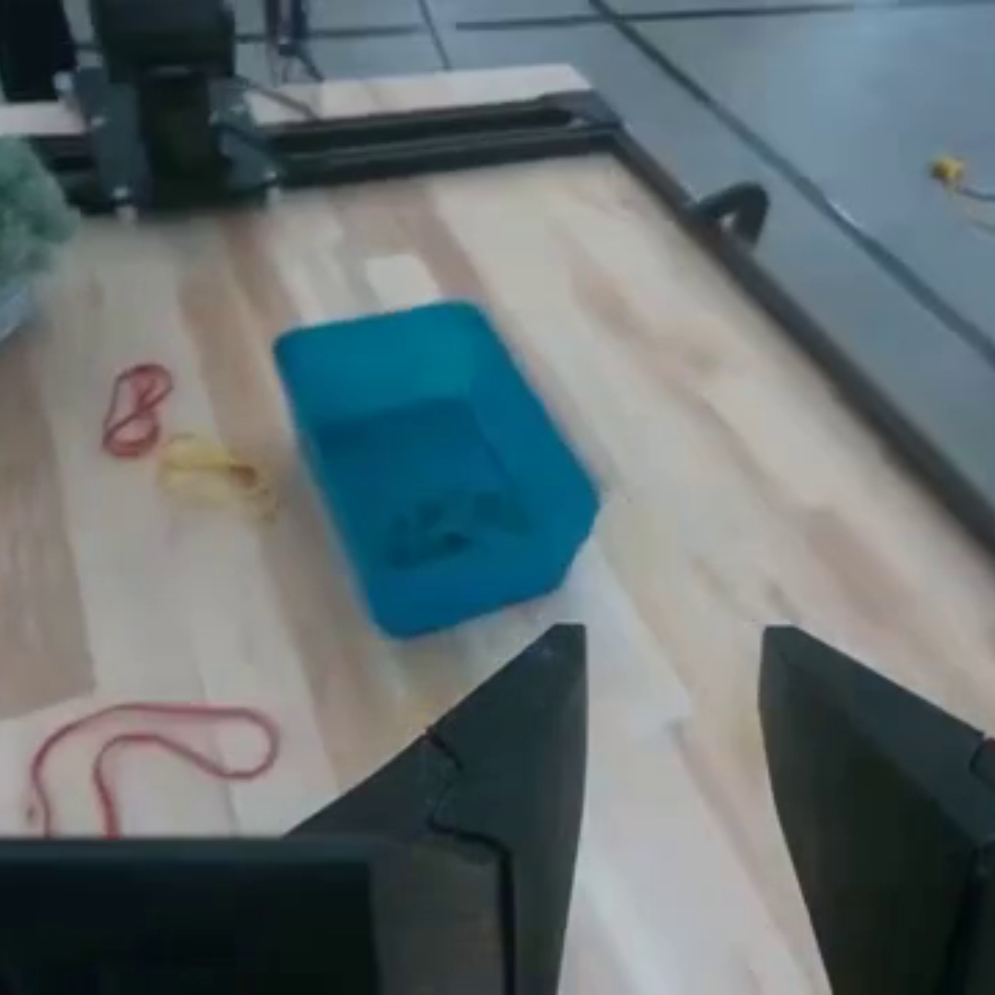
How far do the arm's fingertips sit from the teal bin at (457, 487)? Roughly is fine. Don't use digits.
Forty-three centimetres
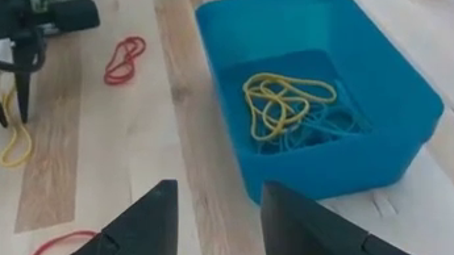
How far do the arm's fingertips sit from the teal bin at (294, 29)? Roughly is fine. Don't use digits.
Thirty-two centimetres
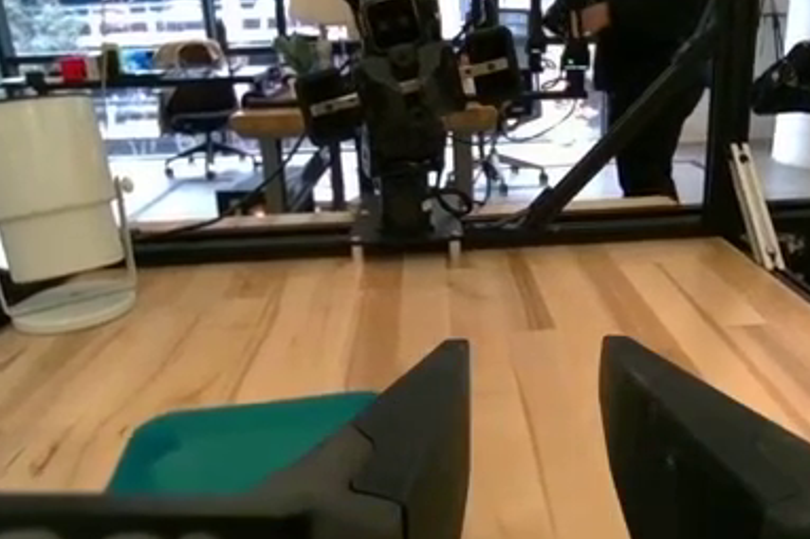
How far do the arm's fingertips sit from the teal bin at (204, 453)? Roughly is fine. Don't use digits.
Twenty-nine centimetres
